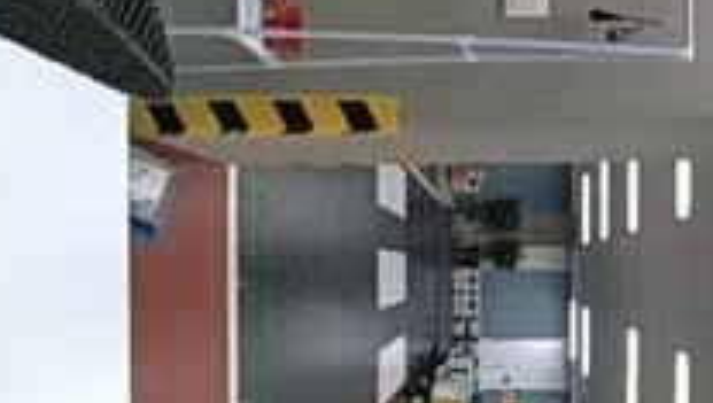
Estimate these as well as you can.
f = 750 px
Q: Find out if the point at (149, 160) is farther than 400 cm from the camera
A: No
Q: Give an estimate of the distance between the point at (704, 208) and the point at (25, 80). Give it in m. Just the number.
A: 5.759
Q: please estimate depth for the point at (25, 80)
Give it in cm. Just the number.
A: 51.2
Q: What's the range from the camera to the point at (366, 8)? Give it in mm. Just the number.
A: 2192
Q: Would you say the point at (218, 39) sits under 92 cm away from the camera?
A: No
